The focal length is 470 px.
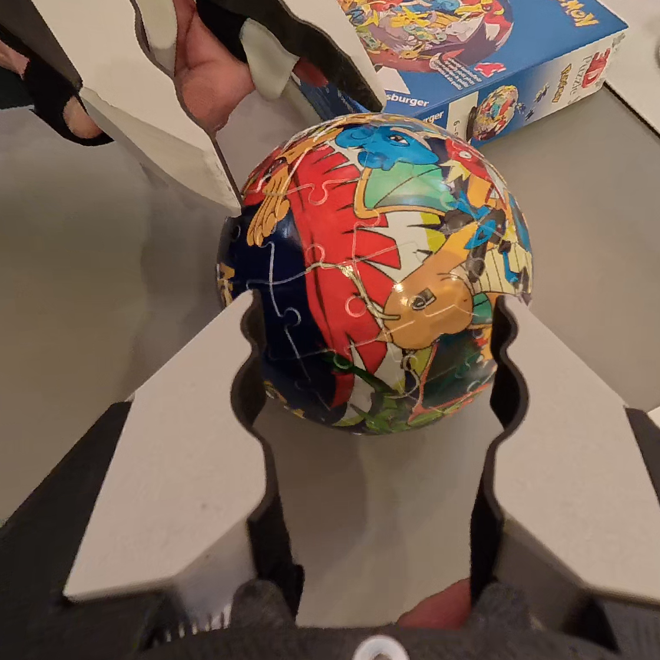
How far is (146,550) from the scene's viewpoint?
2.64 inches

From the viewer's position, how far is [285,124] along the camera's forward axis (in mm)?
347

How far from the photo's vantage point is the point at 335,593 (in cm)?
21.3

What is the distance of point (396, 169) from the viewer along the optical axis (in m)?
0.15

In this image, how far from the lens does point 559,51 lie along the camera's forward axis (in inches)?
11.39

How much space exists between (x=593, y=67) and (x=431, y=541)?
323mm

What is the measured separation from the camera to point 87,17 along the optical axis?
0.16 m

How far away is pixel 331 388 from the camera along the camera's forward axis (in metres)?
0.15

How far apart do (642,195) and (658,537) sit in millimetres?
308

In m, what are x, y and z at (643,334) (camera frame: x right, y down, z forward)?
(0.181, 0.003, 0.253)

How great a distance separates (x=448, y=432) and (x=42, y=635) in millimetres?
206

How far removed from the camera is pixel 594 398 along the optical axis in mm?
87

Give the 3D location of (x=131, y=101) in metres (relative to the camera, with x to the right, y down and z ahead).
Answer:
(-0.059, -0.069, 0.154)

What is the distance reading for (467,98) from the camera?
28.2 cm

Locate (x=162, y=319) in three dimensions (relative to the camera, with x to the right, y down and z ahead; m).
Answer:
(-0.093, -0.005, 0.285)
